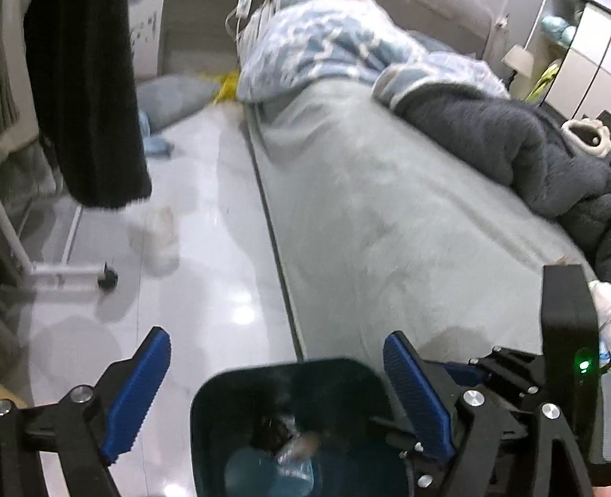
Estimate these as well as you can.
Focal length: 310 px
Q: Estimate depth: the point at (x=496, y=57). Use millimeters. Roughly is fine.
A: 1685 millimetres
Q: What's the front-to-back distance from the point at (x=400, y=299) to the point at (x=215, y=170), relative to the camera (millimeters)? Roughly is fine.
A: 636 millimetres
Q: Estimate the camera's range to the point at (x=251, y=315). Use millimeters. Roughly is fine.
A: 664 millimetres
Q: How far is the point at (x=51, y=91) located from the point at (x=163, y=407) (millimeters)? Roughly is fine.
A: 544 millimetres
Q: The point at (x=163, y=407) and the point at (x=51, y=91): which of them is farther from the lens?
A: The point at (x=163, y=407)
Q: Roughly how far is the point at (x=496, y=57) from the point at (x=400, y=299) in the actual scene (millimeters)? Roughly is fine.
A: 2455 millimetres
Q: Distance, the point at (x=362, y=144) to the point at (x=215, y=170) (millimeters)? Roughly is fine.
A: 645 millimetres
